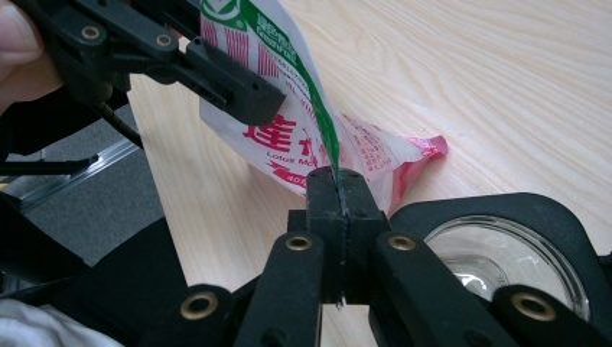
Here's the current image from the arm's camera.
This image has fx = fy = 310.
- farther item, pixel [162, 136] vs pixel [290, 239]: pixel [162, 136]
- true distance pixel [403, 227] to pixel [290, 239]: 7 cm
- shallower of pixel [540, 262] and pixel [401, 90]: pixel [540, 262]
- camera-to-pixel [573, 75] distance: 24 cm
